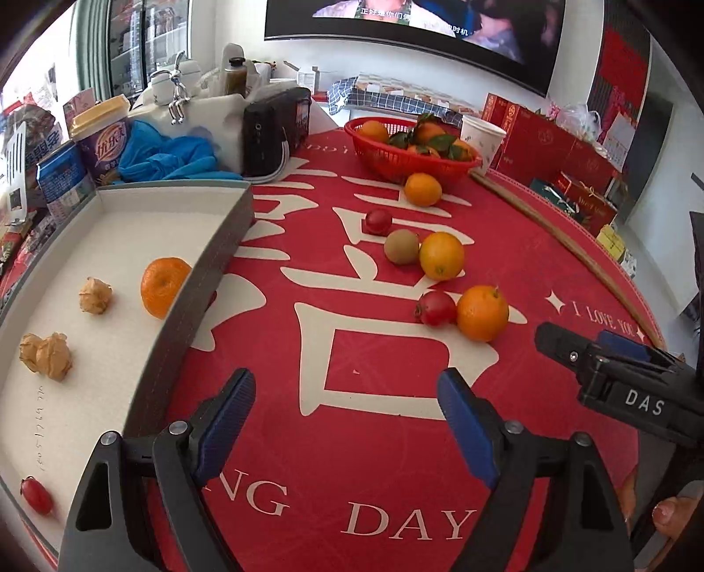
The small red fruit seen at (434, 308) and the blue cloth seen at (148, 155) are 0.33 m apart.
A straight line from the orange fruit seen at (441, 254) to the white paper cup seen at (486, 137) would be 0.27 m long.
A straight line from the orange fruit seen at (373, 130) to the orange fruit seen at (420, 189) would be 0.09 m long.
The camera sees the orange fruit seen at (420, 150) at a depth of 0.24 m.
